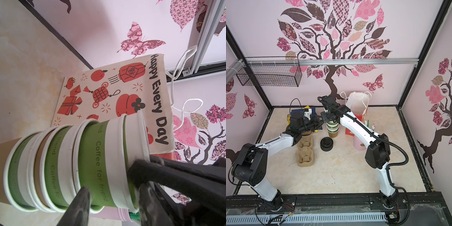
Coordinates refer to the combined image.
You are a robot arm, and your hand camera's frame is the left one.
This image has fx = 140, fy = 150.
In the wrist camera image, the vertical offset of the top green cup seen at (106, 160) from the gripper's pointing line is 1.1 centimetres up.
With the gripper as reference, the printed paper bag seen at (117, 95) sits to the right.
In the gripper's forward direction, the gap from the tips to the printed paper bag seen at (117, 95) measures 21.1 centimetres.
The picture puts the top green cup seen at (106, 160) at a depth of 10.6 centimetres.
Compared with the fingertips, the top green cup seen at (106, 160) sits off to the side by 0.4 centimetres left.
